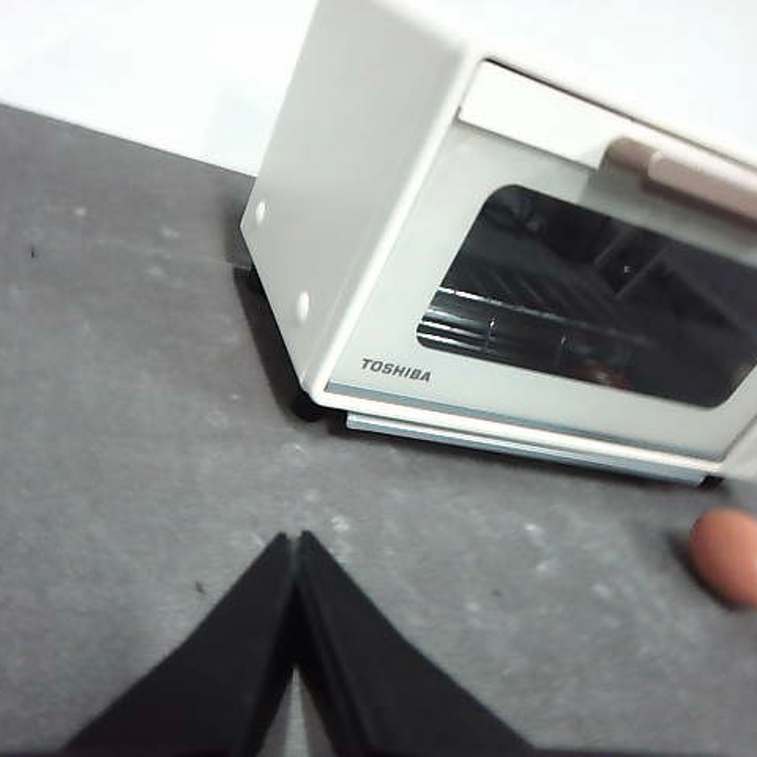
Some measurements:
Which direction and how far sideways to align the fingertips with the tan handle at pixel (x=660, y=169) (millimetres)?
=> Maybe 148 mm right.
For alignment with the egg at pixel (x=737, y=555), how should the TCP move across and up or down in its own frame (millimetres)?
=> Move the gripper 246 mm right and 163 mm down.
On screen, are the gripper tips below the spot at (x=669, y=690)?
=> No.
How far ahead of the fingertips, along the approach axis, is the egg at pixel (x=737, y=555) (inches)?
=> 9.4 in from the fingertips.
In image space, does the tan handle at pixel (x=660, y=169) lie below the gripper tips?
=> No.
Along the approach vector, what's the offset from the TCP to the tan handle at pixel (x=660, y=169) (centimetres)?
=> 20.2 cm or so.
